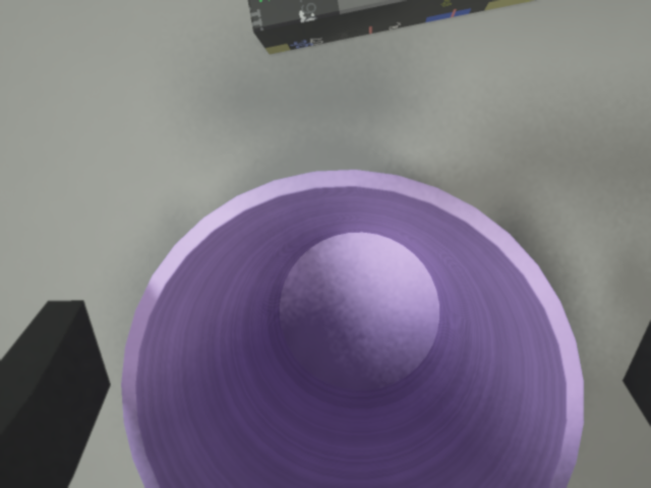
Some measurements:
> what's the gap in depth from the surface at (363,203) to the cup at (351,347)
(in millimetres) A rough figure will do. Number only.
70
> what's the gap in depth from the surface at (471,248) to the surface at (406,434)
(in millimetres) A rough figure will do. Number only.
42
> Is the surface at (633,202) more than 100 mm from where the picture was taken? Write 1 for yes and 0 for no.
1
> What's the depth of the surface at (500,1) in this frame, in millimetres? A rough figure will do. Number only.
174
> Distance of the surface at (451,111) from the lens, in millimetres? A rough figure will do. Number only.
185
> The cup at (351,347) and the surface at (451,83): distance, in millimetres? A rough figure will do. Number only.
98
> Does the surface at (451,83) fall at a range of less than 270 mm from the camera? Write 1 for yes and 0 for no.
1
> Report the point-to-point distance between the surface at (406,434) and the surface at (633,202). (in millimetres) A rough figure will do. Number only.
109
